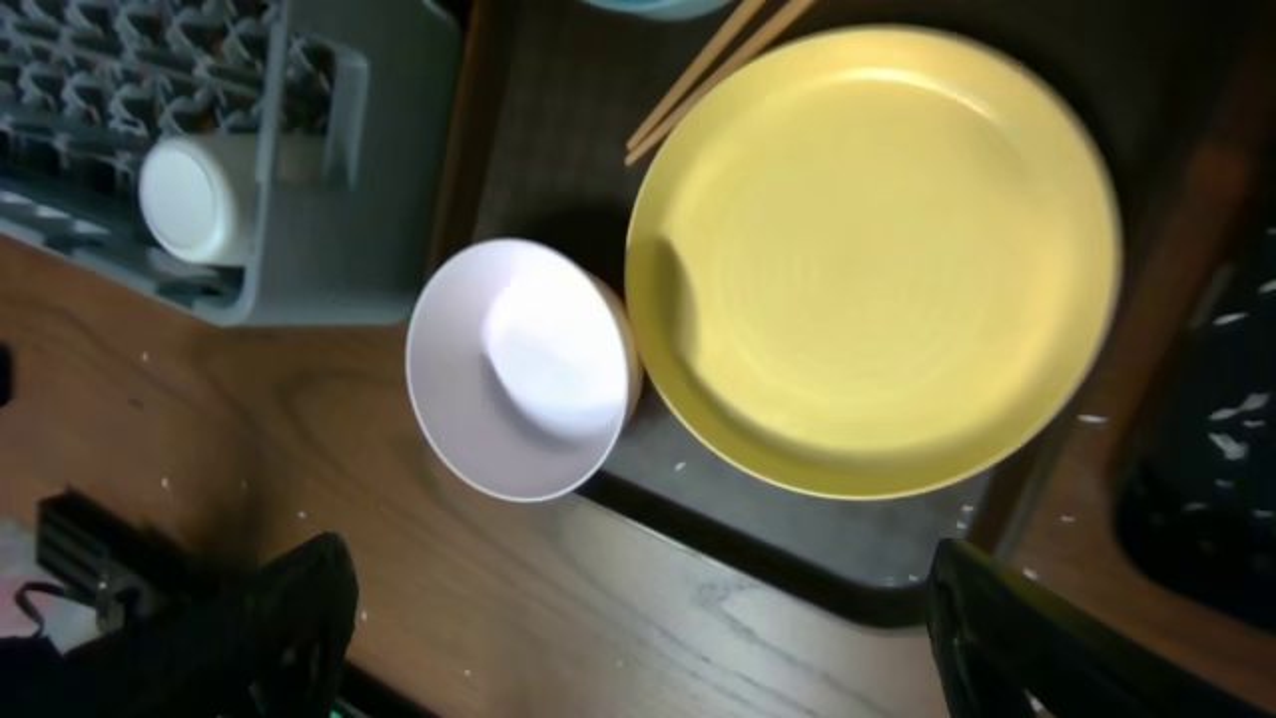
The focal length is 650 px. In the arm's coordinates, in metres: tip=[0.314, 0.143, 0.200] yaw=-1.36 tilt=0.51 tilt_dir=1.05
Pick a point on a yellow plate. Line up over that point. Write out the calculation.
Yellow plate: at (874, 262)
Spot straight below the gripper: (815, 395)
Offset right in the picture: about 0.023 m
Offset up in the picture: about 0.058 m
Picture right, in the arm's axes = (cos(yaw), sin(yaw)) = (cos(-1.36), sin(-1.36)) = (0.209, -0.978)
Picture up, in the arm's axes = (-sin(yaw), cos(yaw)) = (0.978, 0.209)
Move = offset right * picture right + offset up * picture up = 0.023 * (0.209, -0.978) + 0.058 * (0.978, 0.209) = (0.062, -0.010) m
Goal = tip + move = (0.314, 0.143) + (0.062, -0.010) = (0.376, 0.133) m
Distance to move = sqrt(0.062^2 + (-0.010)^2) = 0.063 m
Lined up before the move (within 0.02 m)? 0.063 >= 0.02, so no
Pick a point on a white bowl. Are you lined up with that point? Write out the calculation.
White bowl: at (525, 371)
Spot straight below the gripper: (815, 395)
Offset right in the picture: about -0.149 m
Offset up in the picture: about 0.002 m
Picture right, in the arm's axes = (cos(yaw), sin(yaw)) = (cos(-1.36), sin(-1.36)) = (0.209, -0.978)
Picture up, in the arm's axes = (-sin(yaw), cos(yaw)) = (0.978, 0.209)
Move = offset right * picture right + offset up * picture up = -0.149 * (0.209, -0.978) + 0.002 * (0.978, 0.209) = (-0.029, 0.146) m
Goal = tip + move = (0.314, 0.143) + (-0.029, 0.146) = (0.285, 0.289) m
Distance to move = sqrt((-0.029)^2 + 0.146^2) = 0.149 m
Lined up (within 0.02 m)? 0.149 >= 0.02, so no
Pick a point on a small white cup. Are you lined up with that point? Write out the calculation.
Small white cup: at (196, 182)
Spot straight below the gripper: (815, 395)
Offset right in the picture: about -0.252 m
Offset up in the picture: about 0.092 m
Picture right, in the arm's axes = (cos(yaw), sin(yaw)) = (cos(-1.36), sin(-1.36)) = (0.209, -0.978)
Picture up, in the arm's axes = (-sin(yaw), cos(yaw)) = (0.978, 0.209)
Move = offset right * picture right + offset up * picture up = -0.252 * (0.209, -0.978) + 0.092 * (0.978, 0.209) = (0.037, 0.266) m
Goal = tip + move = (0.314, 0.143) + (0.037, 0.266) = (0.351, 0.409) m
Distance to move = sqrt(0.037^2 + 0.266^2) = 0.269 m
Lined up (within 0.02 m)? 0.269 >= 0.02, so no
